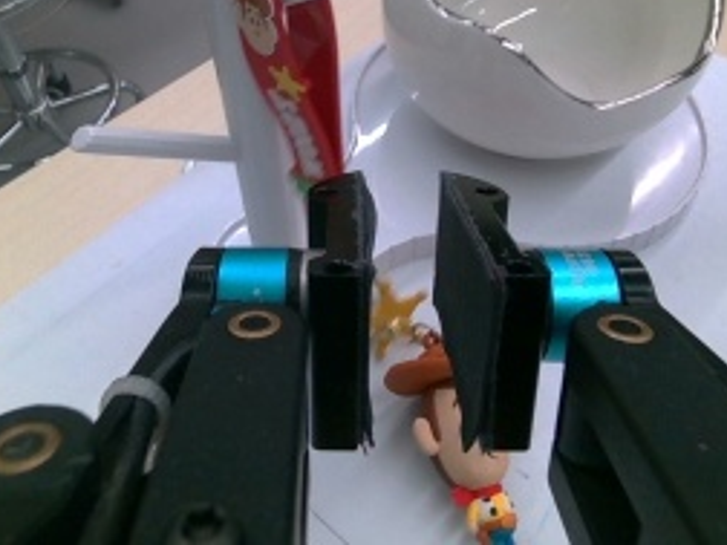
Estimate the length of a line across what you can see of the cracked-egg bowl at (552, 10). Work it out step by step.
Physical size ≈ 13.3 cm
Opposite edges: (385, 5), (722, 5)
Size in pixels = 722 - 385 = 337 px
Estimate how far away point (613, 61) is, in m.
0.278
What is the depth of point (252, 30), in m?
0.142
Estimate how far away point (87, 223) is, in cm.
29.2
